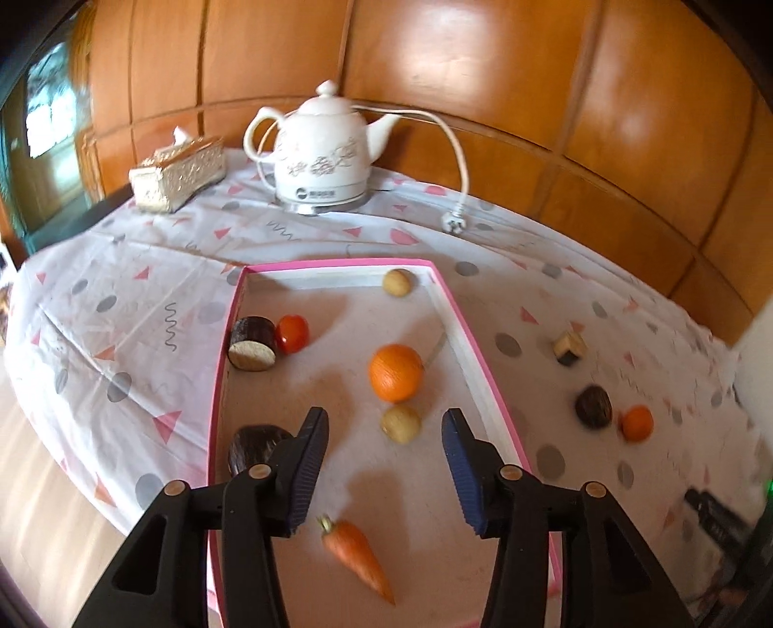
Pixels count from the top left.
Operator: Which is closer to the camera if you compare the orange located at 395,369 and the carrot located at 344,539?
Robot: carrot
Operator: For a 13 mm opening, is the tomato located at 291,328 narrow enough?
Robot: no
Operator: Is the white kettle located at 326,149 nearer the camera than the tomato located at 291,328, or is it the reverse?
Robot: tomato
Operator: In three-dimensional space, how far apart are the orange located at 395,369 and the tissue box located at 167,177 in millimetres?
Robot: 475
